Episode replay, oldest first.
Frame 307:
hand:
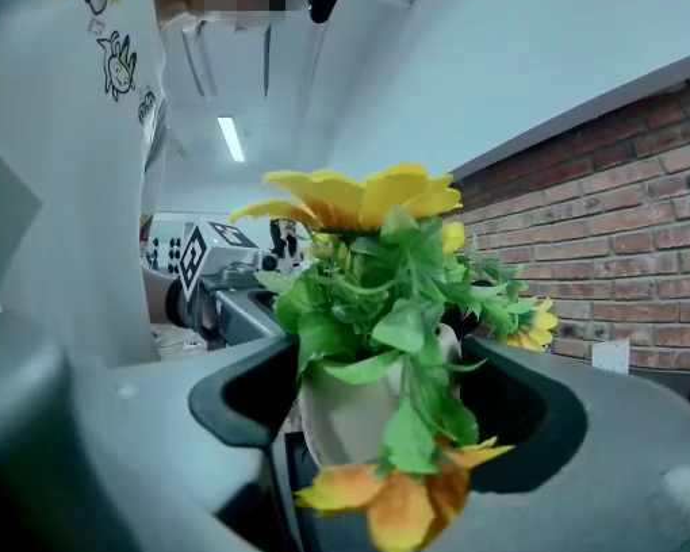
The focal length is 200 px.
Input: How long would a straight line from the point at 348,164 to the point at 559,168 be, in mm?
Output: 1702
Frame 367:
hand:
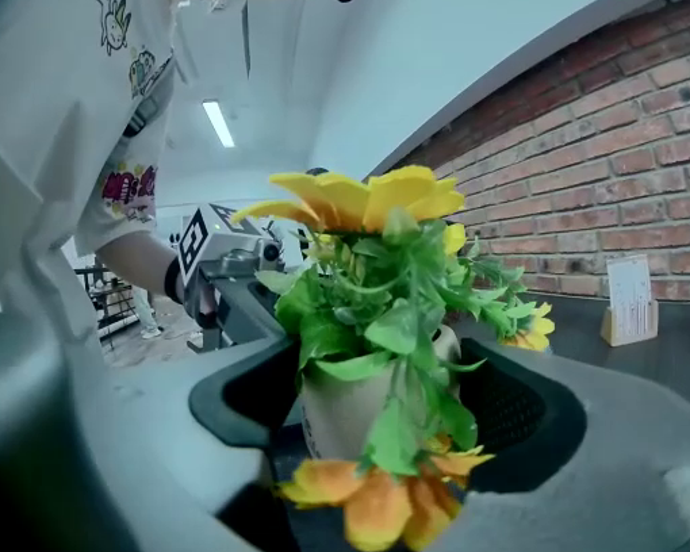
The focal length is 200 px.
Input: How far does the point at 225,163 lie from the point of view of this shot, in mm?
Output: 2911
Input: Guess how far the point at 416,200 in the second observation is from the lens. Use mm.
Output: 64
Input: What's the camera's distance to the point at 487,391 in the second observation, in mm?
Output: 61
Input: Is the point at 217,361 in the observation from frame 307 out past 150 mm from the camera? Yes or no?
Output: No
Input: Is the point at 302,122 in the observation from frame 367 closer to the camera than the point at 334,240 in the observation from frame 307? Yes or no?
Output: No
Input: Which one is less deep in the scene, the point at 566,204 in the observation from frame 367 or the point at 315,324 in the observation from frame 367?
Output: point at 315,324 in the observation from frame 367
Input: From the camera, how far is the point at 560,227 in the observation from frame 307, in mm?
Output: 377
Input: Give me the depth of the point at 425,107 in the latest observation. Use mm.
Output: 620
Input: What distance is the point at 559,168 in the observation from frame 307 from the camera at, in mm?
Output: 338
